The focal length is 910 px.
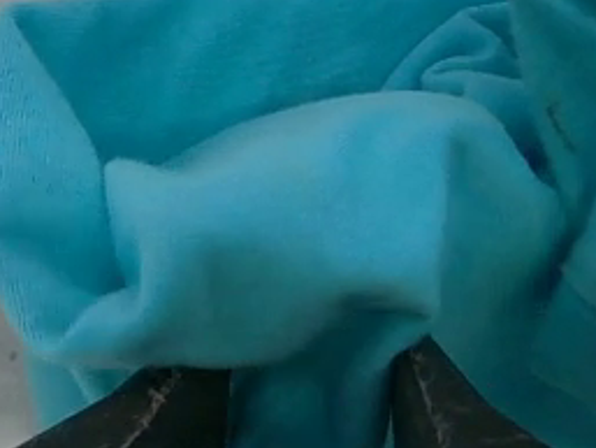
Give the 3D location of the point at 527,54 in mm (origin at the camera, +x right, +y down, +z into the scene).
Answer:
(34, -25, 132)

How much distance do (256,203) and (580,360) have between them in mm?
58

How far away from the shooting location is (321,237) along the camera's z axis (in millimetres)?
121

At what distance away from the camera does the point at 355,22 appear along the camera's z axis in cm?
15.7

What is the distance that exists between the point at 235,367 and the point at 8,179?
1.64 inches

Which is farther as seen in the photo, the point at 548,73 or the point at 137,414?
the point at 548,73

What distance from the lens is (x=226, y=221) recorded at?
0.12 m

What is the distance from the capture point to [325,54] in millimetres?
157

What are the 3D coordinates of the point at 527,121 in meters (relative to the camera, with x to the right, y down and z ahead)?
(0.035, -0.016, 0.139)

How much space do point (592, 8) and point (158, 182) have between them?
6.4cm

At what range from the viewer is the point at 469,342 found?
0.14m

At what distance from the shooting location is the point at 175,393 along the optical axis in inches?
4.48

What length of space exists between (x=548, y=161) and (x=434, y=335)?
0.104 ft

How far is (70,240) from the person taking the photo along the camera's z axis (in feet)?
0.41

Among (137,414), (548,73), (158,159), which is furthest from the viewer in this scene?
(158,159)

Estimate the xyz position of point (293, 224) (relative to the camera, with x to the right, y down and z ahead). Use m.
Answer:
(-0.001, 0.000, 0.120)

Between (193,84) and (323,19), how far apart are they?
2.5 centimetres

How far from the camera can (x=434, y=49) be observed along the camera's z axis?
15.7 cm

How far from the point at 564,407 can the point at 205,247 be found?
67 mm

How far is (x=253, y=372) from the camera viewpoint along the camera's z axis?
0.13 m

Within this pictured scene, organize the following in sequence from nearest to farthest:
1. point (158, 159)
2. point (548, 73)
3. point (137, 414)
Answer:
point (137, 414)
point (548, 73)
point (158, 159)

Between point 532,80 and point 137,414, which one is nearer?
point 137,414
